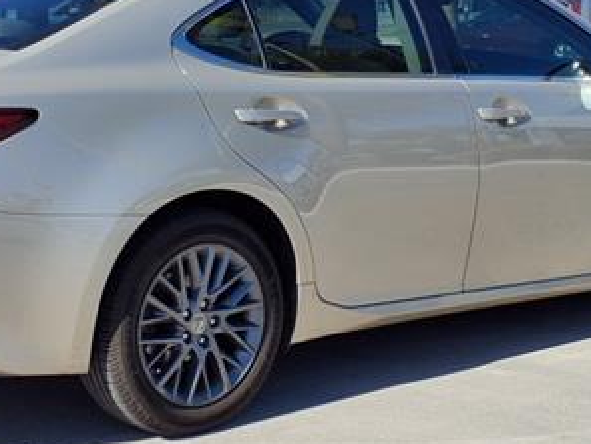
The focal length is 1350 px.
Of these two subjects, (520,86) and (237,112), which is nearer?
(237,112)

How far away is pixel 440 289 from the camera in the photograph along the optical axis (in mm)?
5293

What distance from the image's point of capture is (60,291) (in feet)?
13.7

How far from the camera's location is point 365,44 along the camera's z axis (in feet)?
16.8

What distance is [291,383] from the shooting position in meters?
5.37

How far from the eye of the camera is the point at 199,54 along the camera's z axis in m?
4.61

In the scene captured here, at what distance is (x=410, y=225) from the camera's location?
509cm

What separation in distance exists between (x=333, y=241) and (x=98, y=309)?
964mm

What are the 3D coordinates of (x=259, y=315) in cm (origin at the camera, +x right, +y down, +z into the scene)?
(-13, 33, 476)

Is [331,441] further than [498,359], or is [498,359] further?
[498,359]

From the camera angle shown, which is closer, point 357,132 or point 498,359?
point 357,132

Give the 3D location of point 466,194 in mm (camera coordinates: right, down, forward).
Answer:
(659, -108, 5244)

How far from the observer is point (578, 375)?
5.56m

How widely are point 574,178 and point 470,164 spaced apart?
63 centimetres

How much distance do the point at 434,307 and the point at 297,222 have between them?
33.2 inches

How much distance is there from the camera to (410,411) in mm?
5041

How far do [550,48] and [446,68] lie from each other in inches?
27.1

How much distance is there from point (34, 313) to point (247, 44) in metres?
1.28

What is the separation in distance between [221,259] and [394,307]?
2.79 feet

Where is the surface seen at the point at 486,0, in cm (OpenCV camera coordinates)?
(79, -92, 562)

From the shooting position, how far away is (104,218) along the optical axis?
4208mm
